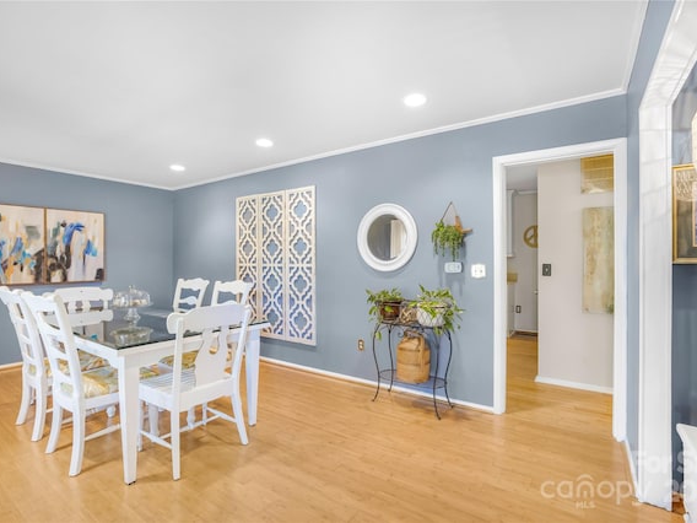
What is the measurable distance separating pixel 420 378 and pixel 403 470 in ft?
2.90

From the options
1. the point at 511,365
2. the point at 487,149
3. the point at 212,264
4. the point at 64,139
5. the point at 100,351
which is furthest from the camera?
the point at 212,264

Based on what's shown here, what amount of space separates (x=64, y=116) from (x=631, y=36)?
3860mm

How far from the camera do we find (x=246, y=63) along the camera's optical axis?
7.14 feet

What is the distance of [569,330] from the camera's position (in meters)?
3.55

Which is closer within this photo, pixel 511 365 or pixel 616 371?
pixel 616 371

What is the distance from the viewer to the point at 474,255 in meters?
3.01

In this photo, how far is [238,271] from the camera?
15.8ft

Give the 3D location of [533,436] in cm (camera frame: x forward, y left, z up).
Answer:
(253, -130, -123)

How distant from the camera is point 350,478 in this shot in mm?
2093

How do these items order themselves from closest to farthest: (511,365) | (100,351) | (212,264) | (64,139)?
1. (100,351)
2. (64,139)
3. (511,365)
4. (212,264)

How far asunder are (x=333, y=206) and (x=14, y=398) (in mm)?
3400

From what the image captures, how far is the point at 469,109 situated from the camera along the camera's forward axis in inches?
109

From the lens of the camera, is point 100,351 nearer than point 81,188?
Yes

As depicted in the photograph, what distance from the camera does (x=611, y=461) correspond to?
7.20 feet

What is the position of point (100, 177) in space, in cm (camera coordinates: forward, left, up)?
(498, 325, 110)

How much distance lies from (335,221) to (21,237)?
361cm

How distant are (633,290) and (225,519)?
2.49 meters

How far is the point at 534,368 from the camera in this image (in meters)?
4.12

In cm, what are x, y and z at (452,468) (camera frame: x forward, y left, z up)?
(216, -62, -123)

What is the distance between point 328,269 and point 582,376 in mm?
2724

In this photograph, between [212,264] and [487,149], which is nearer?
[487,149]

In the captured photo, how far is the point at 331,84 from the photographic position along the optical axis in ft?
7.86
